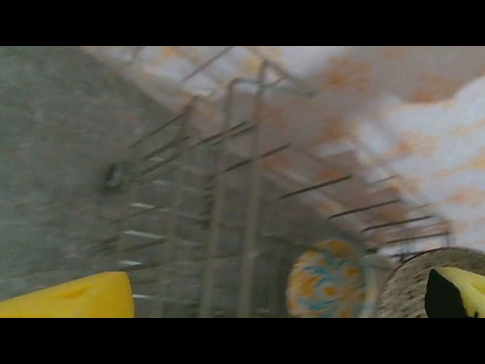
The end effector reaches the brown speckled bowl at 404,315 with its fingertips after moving four inches right, eight inches down and seven inches forward.
